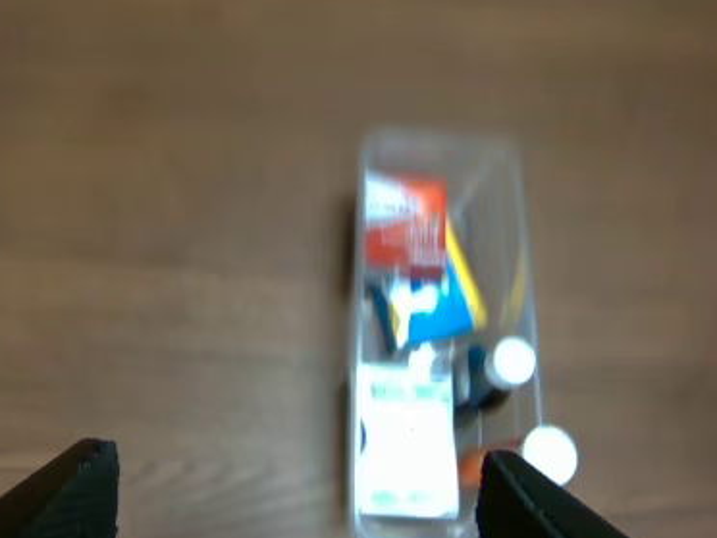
What distance is the surface at 203,265 from the camera at? Roughly is fine.
Answer:
The surface at 203,265 sits about 0.54 m away.
Checking: how far is the surface at 563,151 from my camera right now? Roughly is fine.
Answer:
Depth: 0.63 m.
what depth is the surface at 18,292 at
Roughly is fine.
Answer:
Depth: 0.50 m.
Is the separation between the surface at 12,328 and the camera under 0.2 m?
Answer:
No.
Could you estimate how far the surface at 527,176 is from the camera? Roughly is fine.
Answer:
0.62 m.
Report the depth value at the surface at 43,245. Roughly is fine.
Answer:
Its depth is about 0.52 m.
How far apart are the surface at 598,319 and the surface at 18,292 in real space, point to point? Roughly is fine.
Answer:
0.51 m or so.
At what distance from the camera does the surface at 598,319 appear? Roughly is fine.
Answer:
Somewhere near 0.58 m.
